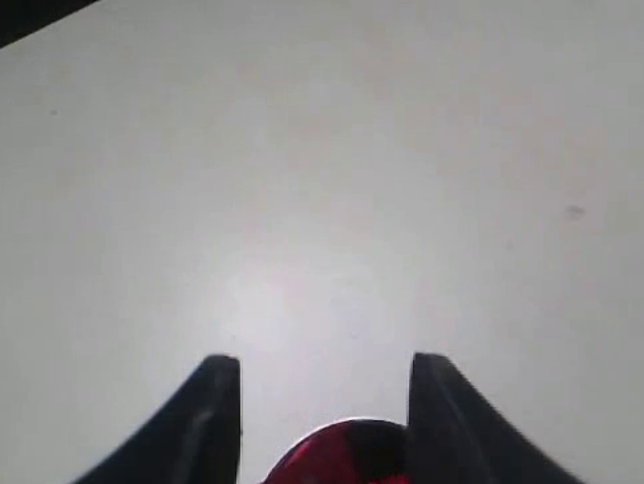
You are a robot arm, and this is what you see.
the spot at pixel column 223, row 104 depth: 43 centimetres
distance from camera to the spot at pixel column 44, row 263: 38 centimetres
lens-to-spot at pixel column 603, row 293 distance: 28 centimetres
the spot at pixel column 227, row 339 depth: 31 centimetres
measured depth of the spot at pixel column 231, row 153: 39 centimetres
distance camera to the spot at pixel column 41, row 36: 54 centimetres
